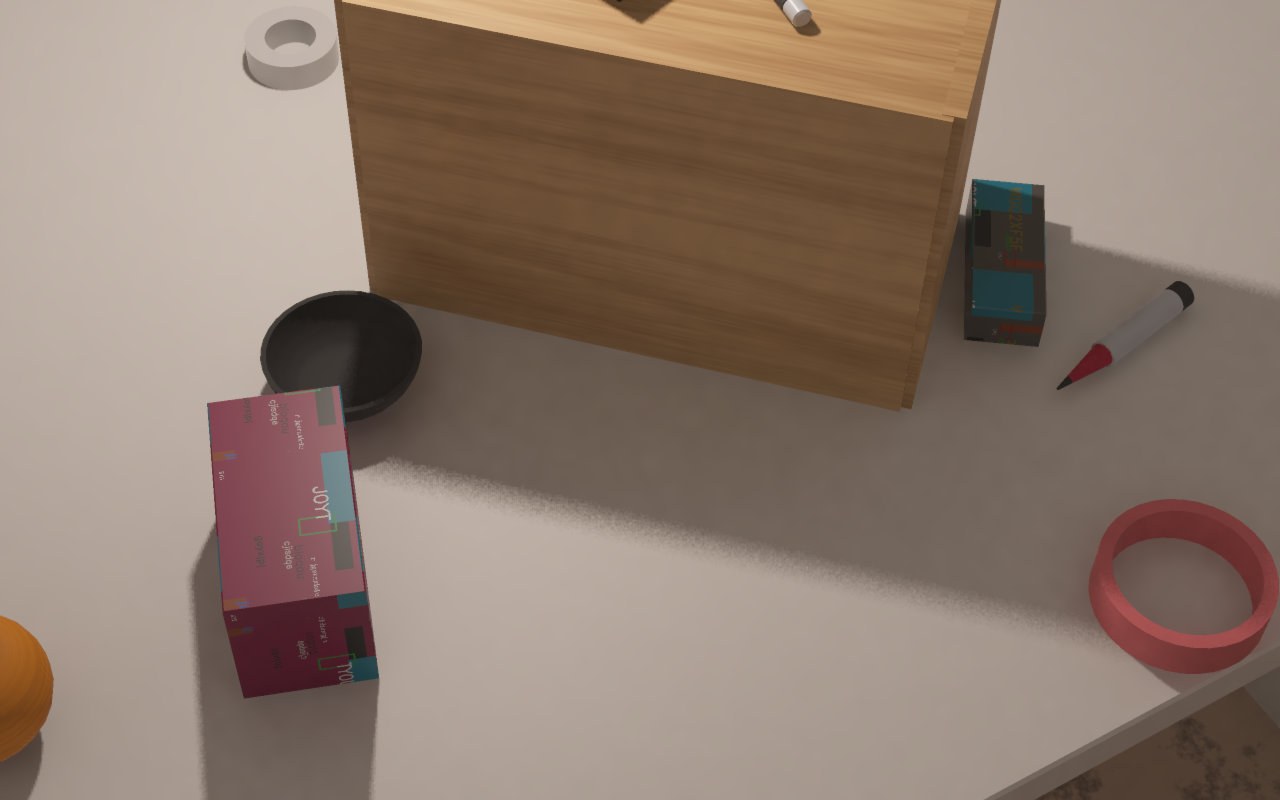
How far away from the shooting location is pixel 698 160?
103.5cm

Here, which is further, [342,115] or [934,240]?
[342,115]

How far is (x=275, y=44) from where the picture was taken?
1.31 metres

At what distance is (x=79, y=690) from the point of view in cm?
101.9

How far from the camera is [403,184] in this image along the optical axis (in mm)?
1107

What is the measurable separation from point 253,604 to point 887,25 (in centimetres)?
41.2

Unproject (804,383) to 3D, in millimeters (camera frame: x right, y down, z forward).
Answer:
(91, -9, 1143)

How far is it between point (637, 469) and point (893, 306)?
16.2 cm

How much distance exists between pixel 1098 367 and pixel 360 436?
40.8 centimetres

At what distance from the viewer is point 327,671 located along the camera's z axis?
101.2 centimetres

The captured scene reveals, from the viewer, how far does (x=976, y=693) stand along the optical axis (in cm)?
102.7

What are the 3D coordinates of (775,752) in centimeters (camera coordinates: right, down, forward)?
(6.6, 17.1, 100.4)

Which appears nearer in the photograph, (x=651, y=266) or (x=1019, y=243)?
(x=651, y=266)

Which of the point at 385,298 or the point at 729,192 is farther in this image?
the point at 385,298

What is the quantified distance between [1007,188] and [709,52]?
0.28 m

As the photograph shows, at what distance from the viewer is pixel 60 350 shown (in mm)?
1156

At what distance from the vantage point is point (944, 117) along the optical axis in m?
0.97
